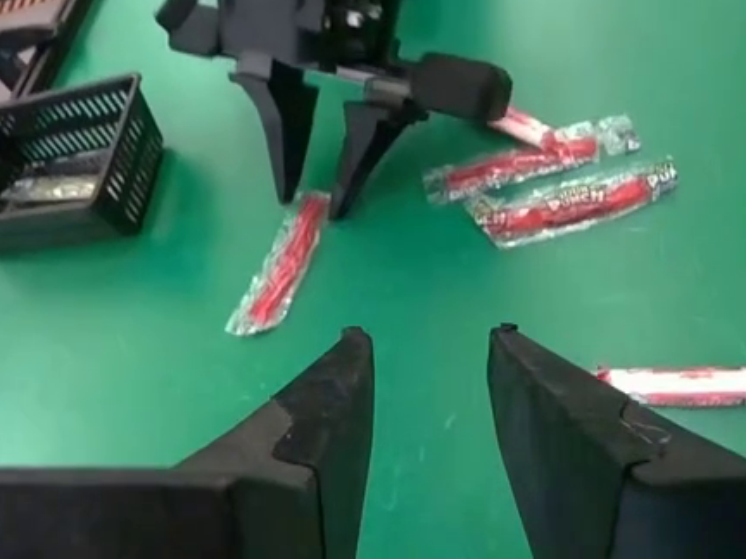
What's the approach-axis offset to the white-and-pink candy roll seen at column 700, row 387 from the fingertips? 9.4 centimeters
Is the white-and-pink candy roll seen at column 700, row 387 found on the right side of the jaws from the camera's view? yes
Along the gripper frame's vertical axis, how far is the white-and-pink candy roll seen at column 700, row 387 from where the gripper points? down by 7.0 centimeters
